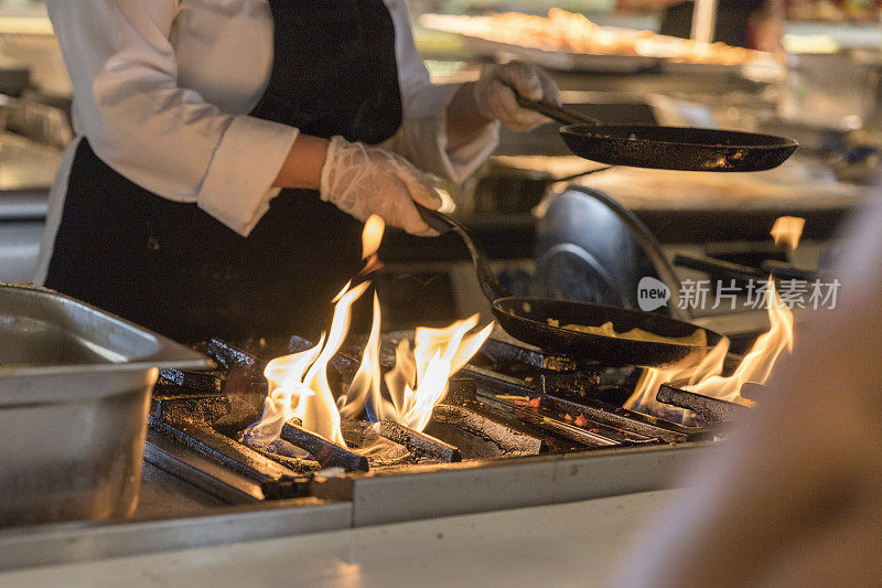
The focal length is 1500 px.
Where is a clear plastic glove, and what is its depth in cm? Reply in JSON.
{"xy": [376, 185], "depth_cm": 162.5}
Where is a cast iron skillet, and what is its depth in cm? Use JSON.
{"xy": [574, 313], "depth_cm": 161.9}
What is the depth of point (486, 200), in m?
2.428
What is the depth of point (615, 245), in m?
1.894
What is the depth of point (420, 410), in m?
1.364
